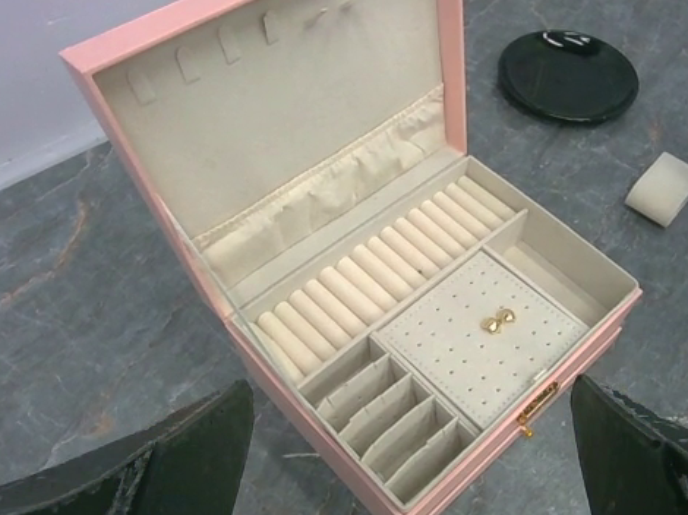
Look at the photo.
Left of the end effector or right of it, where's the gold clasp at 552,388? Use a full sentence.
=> With the gripper as reference, the gold clasp at 552,388 sits to the right.
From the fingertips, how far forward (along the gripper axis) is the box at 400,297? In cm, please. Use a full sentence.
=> For the fingertips to be even with the box, the arm must advance 18.5 cm.
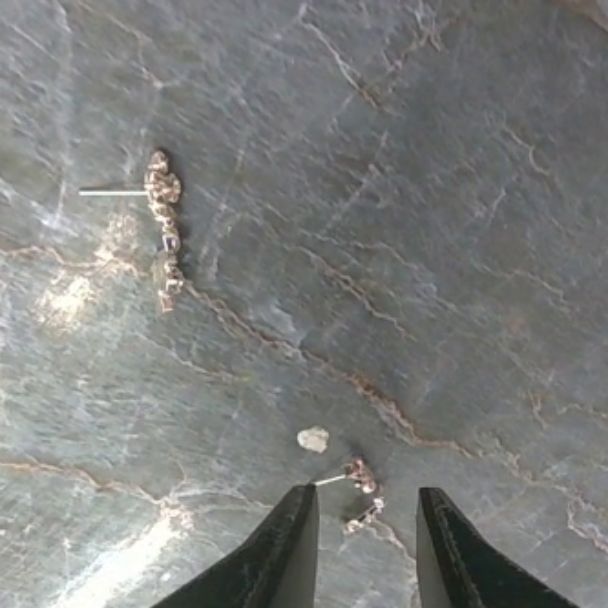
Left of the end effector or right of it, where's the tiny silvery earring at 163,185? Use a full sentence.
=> With the gripper as reference, the tiny silvery earring at 163,185 sits to the left.
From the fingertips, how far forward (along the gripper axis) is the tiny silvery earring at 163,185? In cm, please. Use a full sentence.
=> For the fingertips to be even with the tiny silvery earring at 163,185, the arm must advance 1.7 cm.
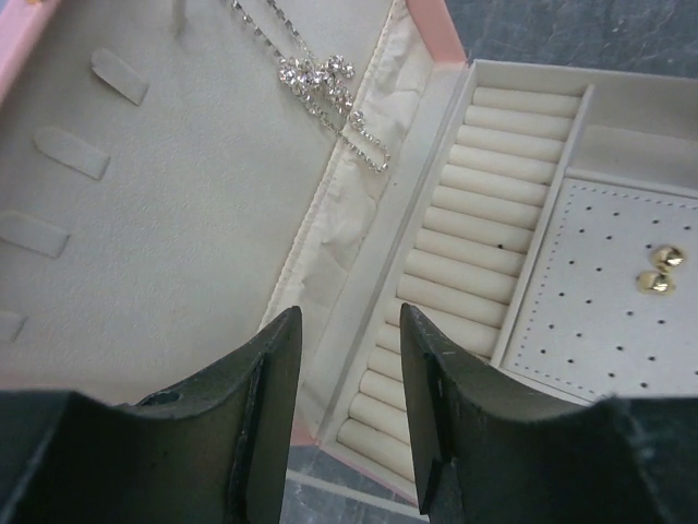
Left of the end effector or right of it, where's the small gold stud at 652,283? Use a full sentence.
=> With the gripper as reference, the small gold stud at 652,283 sits to the right.
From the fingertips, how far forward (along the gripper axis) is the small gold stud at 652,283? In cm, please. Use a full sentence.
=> For the fingertips to be even with the small gold stud at 652,283, the arm must advance 3.1 cm.
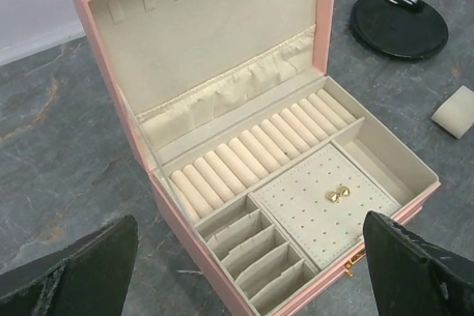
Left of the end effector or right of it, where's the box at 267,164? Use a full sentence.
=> With the gripper as reference, the box sits to the right.
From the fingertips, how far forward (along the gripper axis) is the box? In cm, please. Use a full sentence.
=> For the fingertips to be even with the box, the arm must advance 18.6 cm.
